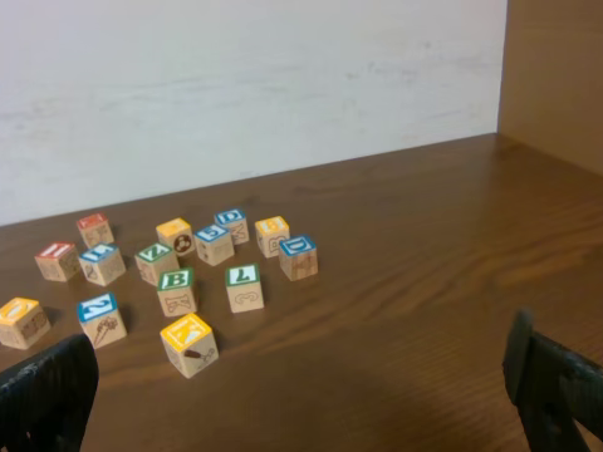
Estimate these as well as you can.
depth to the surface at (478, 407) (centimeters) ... 27
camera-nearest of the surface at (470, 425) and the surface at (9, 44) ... surface at (470, 425)
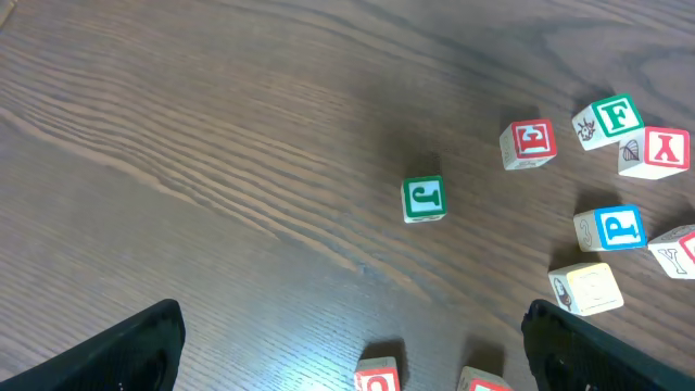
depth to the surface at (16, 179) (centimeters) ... 34
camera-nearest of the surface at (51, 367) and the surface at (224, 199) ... surface at (51, 367)
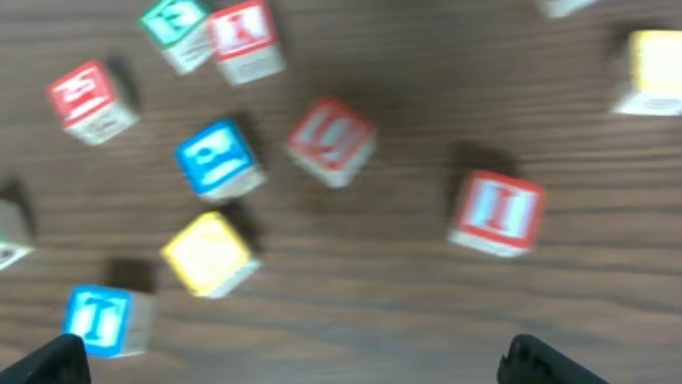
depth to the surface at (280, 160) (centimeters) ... 29
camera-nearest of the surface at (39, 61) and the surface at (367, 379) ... surface at (367, 379)
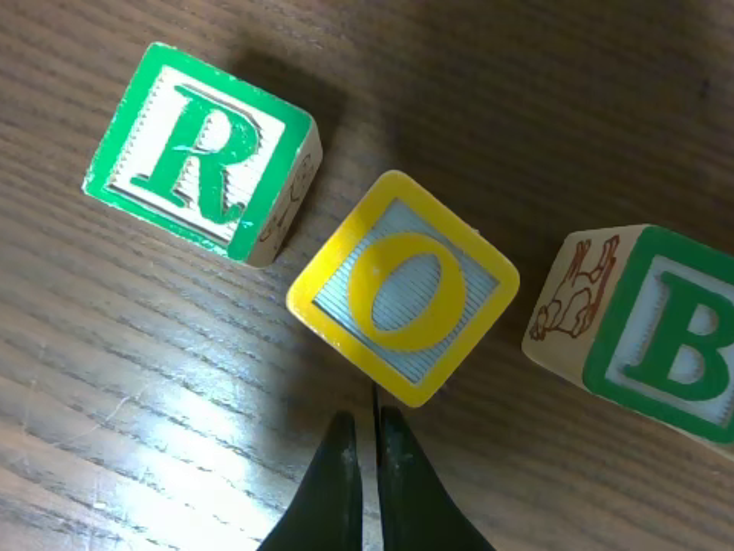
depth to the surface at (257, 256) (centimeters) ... 9
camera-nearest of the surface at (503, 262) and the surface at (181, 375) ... surface at (503, 262)
